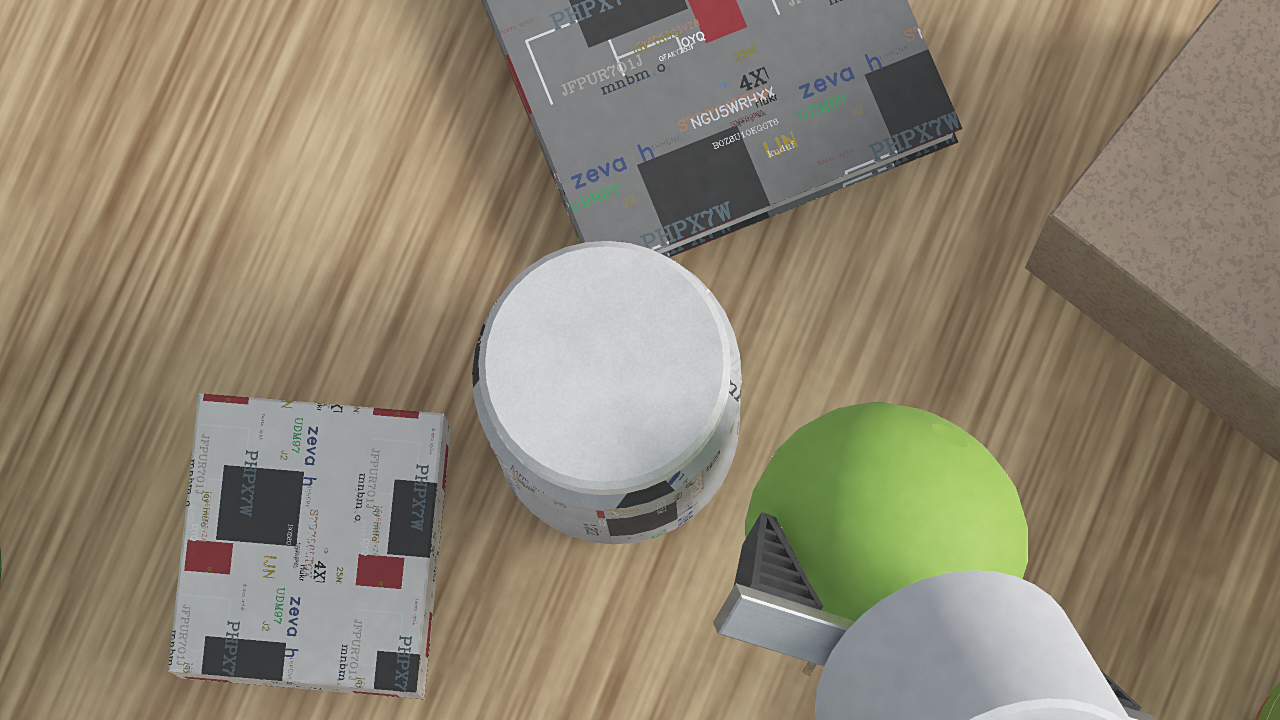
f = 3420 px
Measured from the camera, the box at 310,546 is 100.8 centimetres away.
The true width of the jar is 7.5 centimetres.
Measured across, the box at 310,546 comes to 7.5 centimetres.
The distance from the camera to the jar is 93.2 centimetres.
